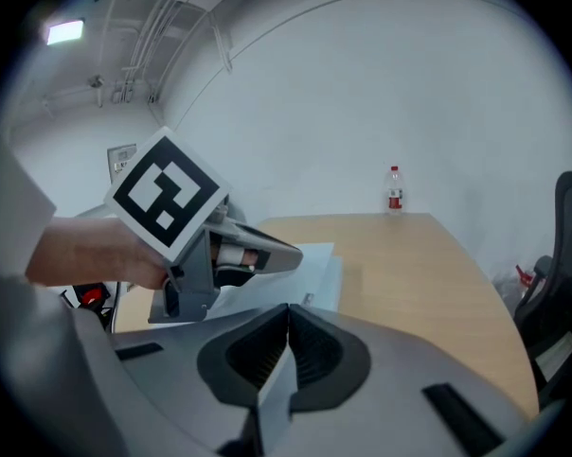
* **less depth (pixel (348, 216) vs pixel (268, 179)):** Pixel (348, 216).
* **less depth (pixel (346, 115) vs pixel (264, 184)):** Pixel (346, 115).
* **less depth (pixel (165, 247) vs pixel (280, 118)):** Pixel (165, 247).
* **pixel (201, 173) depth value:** 3 inches.
